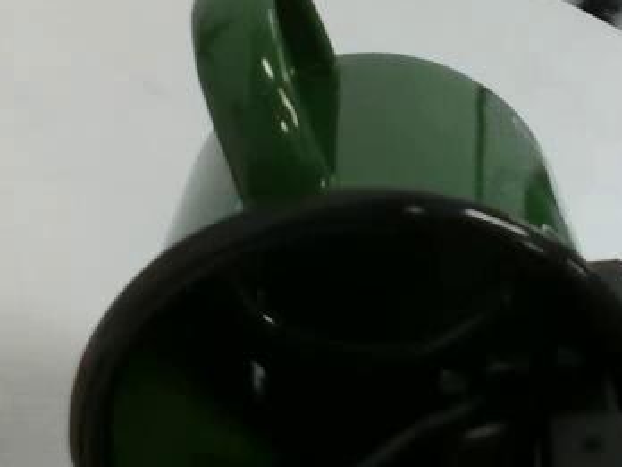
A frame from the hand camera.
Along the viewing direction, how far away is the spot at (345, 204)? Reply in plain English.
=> It's 5.5 in away.
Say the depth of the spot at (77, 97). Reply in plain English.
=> It's about 17.3 in away.
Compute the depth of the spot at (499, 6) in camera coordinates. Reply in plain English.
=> Roughly 22.4 in from the viewpoint.
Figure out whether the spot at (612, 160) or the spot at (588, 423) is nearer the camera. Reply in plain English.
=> That's the spot at (588, 423).
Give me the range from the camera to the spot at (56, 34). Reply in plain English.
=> 18.1 in from the camera.
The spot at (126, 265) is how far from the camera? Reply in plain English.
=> About 15.4 in.
